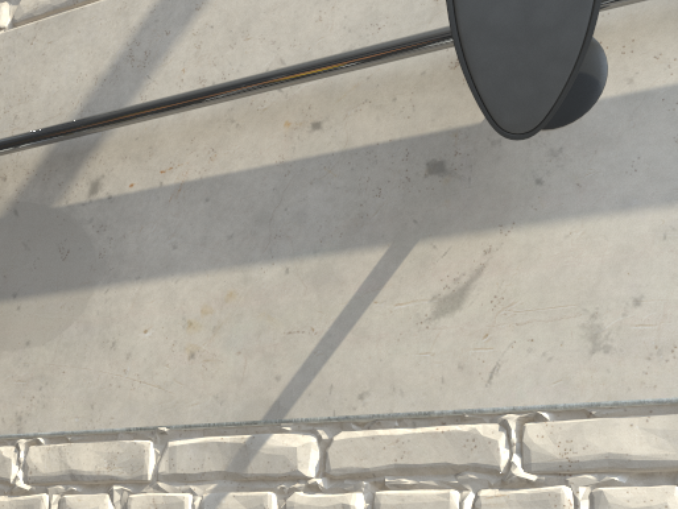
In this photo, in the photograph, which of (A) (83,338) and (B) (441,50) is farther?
(A) (83,338)

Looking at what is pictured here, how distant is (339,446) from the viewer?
1552 mm

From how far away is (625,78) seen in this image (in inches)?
59.1

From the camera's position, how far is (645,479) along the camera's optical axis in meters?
1.36

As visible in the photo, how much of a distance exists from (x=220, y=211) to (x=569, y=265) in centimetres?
55

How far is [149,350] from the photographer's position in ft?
5.77

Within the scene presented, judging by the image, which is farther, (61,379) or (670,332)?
(61,379)

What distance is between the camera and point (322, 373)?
1.60m

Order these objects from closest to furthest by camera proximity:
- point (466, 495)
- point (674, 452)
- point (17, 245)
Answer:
point (674, 452), point (466, 495), point (17, 245)

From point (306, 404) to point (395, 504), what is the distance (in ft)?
0.62

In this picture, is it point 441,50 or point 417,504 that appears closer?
point 417,504

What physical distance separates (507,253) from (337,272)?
9.8 inches

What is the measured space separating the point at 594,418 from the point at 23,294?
3.24 feet

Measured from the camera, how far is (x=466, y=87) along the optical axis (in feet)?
5.30

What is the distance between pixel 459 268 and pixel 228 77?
21.2 inches

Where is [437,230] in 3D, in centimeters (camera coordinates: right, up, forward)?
(13, 3, 157)

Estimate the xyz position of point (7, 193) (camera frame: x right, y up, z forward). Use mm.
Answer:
(-588, 108, 2027)

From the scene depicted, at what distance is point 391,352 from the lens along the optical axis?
1.56 m

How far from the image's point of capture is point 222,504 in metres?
1.62

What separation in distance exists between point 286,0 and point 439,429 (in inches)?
28.8

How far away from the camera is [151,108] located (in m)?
1.83

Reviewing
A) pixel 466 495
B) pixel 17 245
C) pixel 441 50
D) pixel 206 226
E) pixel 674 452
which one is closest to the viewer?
pixel 674 452

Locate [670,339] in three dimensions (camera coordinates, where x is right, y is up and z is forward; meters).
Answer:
(0.38, -0.10, 1.38)
